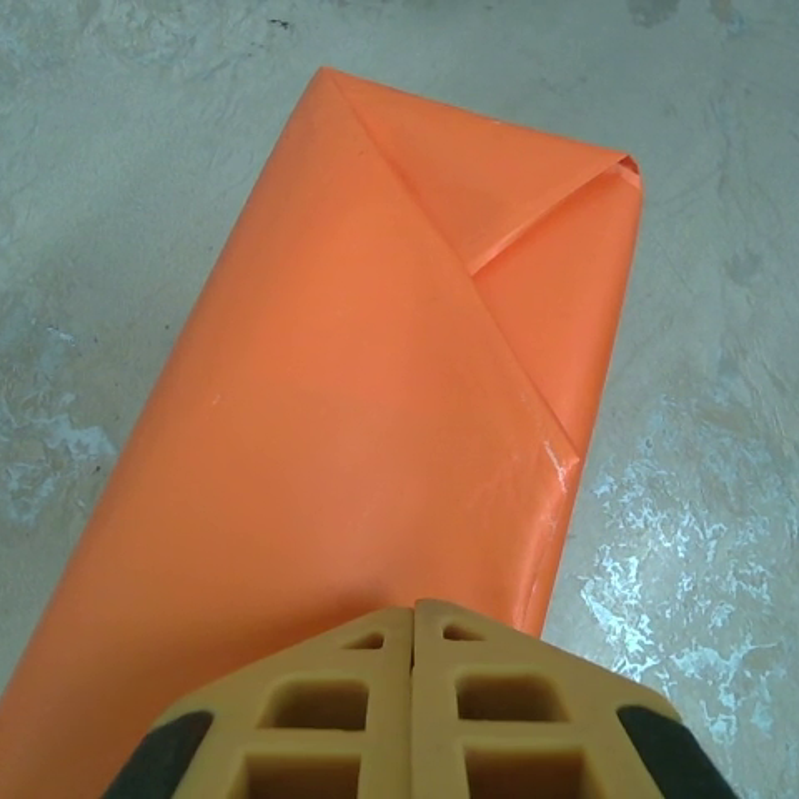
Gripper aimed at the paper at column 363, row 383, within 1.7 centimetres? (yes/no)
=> no
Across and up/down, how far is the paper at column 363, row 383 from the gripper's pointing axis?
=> left by 0.8 centimetres, up by 2.9 centimetres
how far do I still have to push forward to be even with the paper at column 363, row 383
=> 2.3 centimetres
